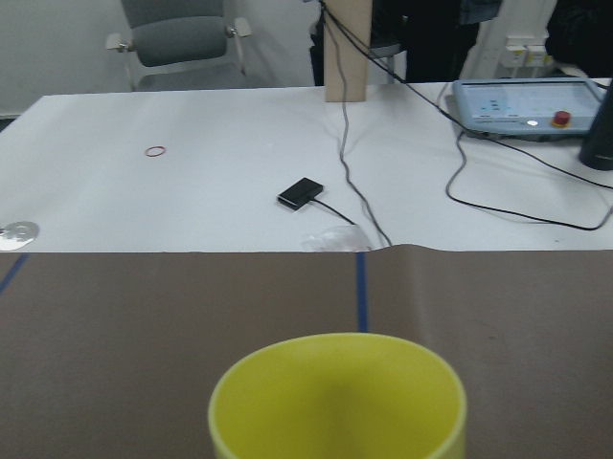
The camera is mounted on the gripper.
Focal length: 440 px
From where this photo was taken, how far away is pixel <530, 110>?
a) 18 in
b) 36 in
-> b)
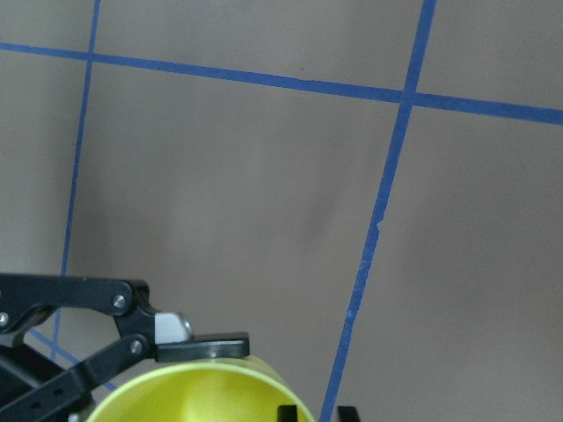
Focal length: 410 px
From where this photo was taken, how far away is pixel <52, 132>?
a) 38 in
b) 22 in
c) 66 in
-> b)
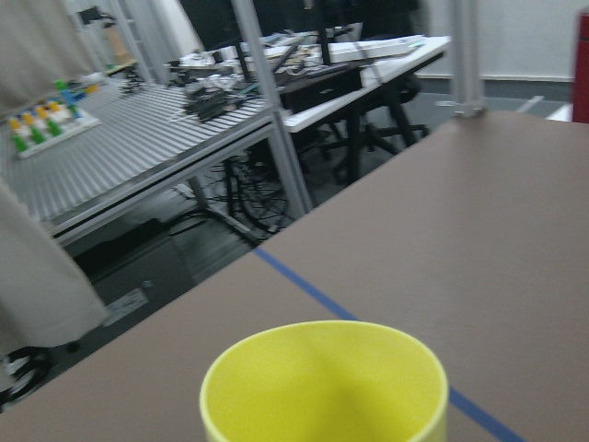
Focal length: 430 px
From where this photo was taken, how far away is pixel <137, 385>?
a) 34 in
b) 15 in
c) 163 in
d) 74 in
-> b)
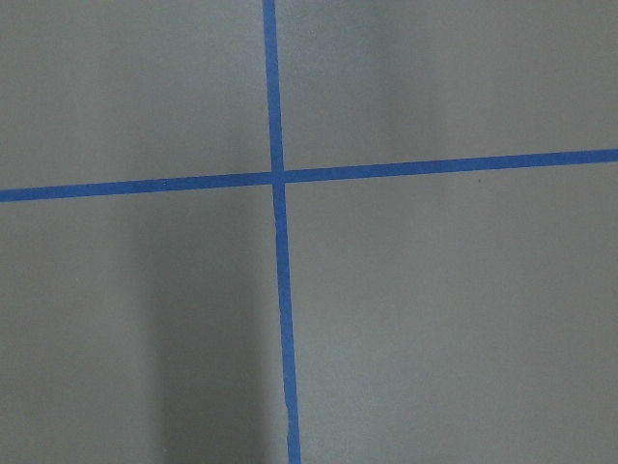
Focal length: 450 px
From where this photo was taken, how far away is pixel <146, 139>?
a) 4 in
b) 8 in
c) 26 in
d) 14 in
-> d)
